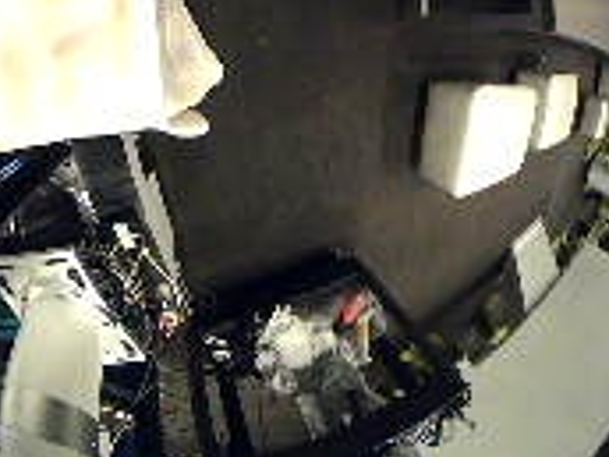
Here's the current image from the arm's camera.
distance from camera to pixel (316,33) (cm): 73.0
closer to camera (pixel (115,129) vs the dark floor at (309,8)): pixel (115,129)
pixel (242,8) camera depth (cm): 61.3
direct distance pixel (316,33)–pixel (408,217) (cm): 101.3
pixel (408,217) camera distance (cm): 137.0
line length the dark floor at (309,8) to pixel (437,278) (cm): 189.1
